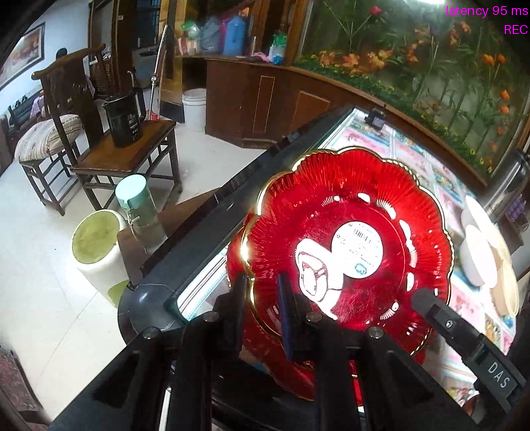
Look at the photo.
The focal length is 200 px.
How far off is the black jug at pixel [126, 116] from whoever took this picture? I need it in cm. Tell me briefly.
62.0 cm or so.
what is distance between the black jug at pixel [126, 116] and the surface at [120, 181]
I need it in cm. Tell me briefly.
Roughly 57.0 cm.
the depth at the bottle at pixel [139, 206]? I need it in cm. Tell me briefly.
The bottle at pixel [139, 206] sits about 31.6 cm away.
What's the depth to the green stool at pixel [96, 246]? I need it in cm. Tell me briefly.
Its depth is about 53.1 cm.
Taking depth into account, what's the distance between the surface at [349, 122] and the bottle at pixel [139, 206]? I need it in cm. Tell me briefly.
Somewhere around 54.9 cm.
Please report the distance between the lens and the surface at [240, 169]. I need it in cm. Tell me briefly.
I'd estimate 143.9 cm.
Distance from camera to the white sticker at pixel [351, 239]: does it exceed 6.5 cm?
Yes
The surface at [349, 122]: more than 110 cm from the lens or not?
No
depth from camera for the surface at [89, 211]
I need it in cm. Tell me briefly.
It's roughly 99.8 cm from the lens.
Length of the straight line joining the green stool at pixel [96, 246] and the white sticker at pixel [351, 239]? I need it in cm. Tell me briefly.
75.2 cm
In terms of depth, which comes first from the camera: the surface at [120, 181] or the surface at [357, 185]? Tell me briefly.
the surface at [357, 185]
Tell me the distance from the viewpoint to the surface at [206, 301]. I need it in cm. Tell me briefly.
The camera is 15.8 cm from the surface at [206, 301].
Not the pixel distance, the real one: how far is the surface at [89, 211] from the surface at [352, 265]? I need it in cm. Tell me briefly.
About 150.4 cm.
